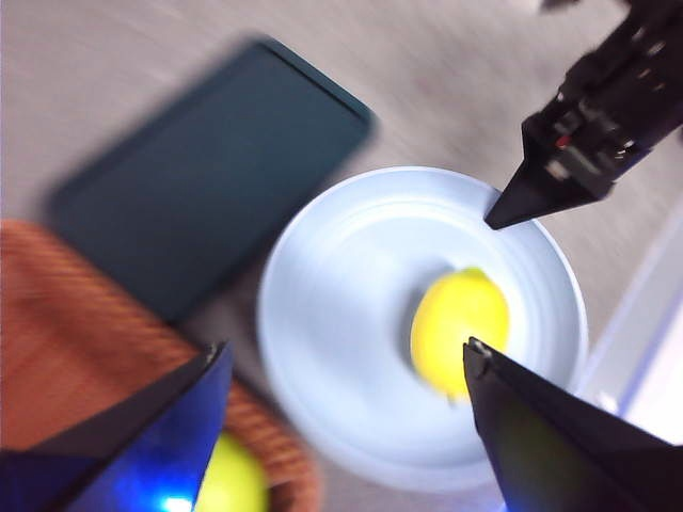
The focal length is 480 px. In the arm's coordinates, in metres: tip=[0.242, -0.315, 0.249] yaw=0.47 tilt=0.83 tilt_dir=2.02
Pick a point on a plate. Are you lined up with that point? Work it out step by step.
Plate: pixel (352, 267)
Going straight down, the gripper lands at: (342, 454)
Gap right in the picture ≈ 0.008 m
Gap up in the picture ≈ 0.136 m
Picture right, in the arm's axes = (cos(yaw), sin(yaw)) = (cos(0.47), sin(0.47)) = (0.892, 0.453)
Picture up, in the arm's axes = (-sin(yaw), cos(yaw)) = (-0.453, 0.892)
Move = gap right × picture right + gap up × picture up = 0.008 × (0.892, 0.453) + 0.136 × (-0.453, 0.892) = (-0.054, 0.125) m
Goal = tip + move = (0.242, -0.315) + (-0.054, 0.125) = (0.188, -0.190) m
Length of the move = √((-0.054)² + 0.125²) = 0.136 m
Lined up (within 0.02 m)? 0.136 ≥ 0.02, so no
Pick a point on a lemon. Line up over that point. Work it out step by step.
Lemon: pixel (463, 304)
Going straight down, the gripper lands at: (342, 454)
Gap right in the picture ≈ 0.074 m
Gap up in the picture ≈ 0.081 m
Picture right, in the arm's axes = (cos(yaw), sin(yaw)) = (cos(0.47), sin(0.47)) = (0.892, 0.453)
Picture up, in the arm's axes = (-sin(yaw), cos(yaw)) = (-0.453, 0.892)
Move = gap right × picture right + gap up × picture up = 0.074 × (0.892, 0.453) + 0.081 × (-0.453, 0.892) = (0.029, 0.106) m
Goal = tip + move = (0.242, -0.315) + (0.029, 0.106) = (0.271, -0.209) m
Length of the move = √(0.029² + 0.106²) = 0.110 m
Lined up to begin with (within 0.02 m)? 0.110 ≥ 0.02, so no
